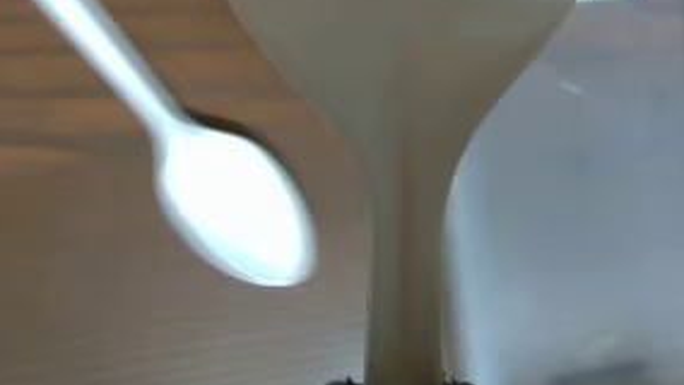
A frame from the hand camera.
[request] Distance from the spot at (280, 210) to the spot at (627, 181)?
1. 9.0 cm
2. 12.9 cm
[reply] 2. 12.9 cm
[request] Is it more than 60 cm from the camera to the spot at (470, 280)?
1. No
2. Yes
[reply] 1. No
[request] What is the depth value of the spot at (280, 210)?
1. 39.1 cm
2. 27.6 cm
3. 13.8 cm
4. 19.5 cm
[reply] 2. 27.6 cm
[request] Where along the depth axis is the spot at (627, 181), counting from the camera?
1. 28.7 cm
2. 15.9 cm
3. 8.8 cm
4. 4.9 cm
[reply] 1. 28.7 cm
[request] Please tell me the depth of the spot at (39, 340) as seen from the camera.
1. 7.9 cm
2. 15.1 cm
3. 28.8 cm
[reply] 3. 28.8 cm
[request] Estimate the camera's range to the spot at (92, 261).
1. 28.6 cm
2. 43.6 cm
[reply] 1. 28.6 cm
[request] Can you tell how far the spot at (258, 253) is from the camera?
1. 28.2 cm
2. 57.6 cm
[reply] 1. 28.2 cm
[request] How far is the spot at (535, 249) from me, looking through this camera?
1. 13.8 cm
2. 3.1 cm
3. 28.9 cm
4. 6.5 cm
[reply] 3. 28.9 cm
